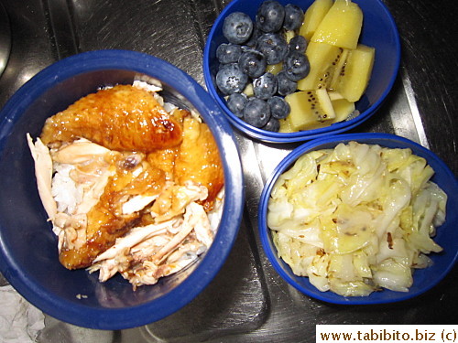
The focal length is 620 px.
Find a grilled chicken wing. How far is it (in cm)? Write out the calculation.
Position in the image: (116, 122)
Edge pixels: (47, 120), (179, 123)
Apparent size = sqrt((179 - 47)**2 + (123 - 120)**2) = 132 px
Actual size ~ 5.9 cm
Distance from the camera = focal length * actual size / apparent size = 620 * 5.9 / 132 = 27.7 cm
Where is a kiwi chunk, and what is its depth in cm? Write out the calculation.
Position in the image: (355, 72)
Edge pixels: (345, 98), (366, 46)
Apparent size = sqrt((366 - 345)**2 + (98 - 46)**2) = 56 px
Actual size ~ 3.0 cm
Distance from the camera = focal length * actual size / apparent size = 620 * 3.0 / 56 = 33.2 cm
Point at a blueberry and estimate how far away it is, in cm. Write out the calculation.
Position in the image: (237, 27)
Edge pixels: (234, 43), (241, 12)
Apparent size = sqrt((241 - 234)**2 + (43 - 12)**2) = 32 px
Actual size ~ 1.7 cm
Distance from the camera = focal length * actual size / apparent size = 620 * 1.7 / 32 = 32.9 cm
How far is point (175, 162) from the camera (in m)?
0.286
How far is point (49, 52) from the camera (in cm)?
35.9
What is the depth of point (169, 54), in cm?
35.7
